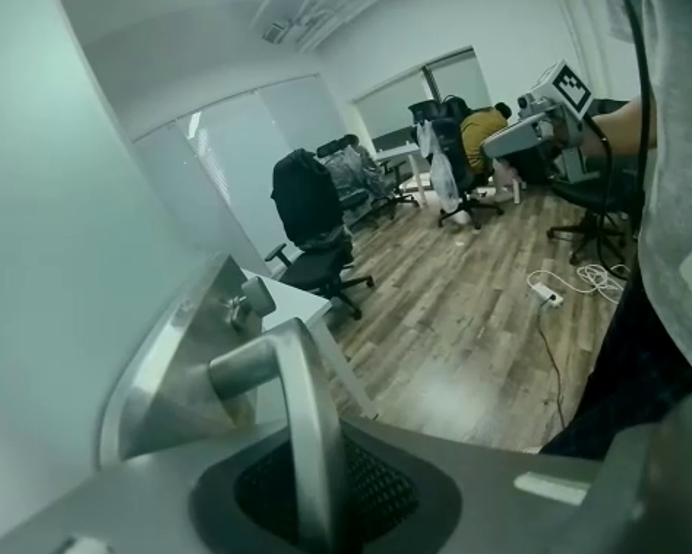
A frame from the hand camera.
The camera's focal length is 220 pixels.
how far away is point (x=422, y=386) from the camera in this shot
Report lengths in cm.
98.3 cm.
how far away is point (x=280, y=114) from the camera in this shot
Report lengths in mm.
2576 mm.
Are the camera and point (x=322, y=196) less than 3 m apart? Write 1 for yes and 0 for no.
1
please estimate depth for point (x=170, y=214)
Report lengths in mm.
1920 mm.
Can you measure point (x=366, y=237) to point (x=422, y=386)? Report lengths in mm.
1972 mm.
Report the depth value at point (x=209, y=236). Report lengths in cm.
224.3 cm.
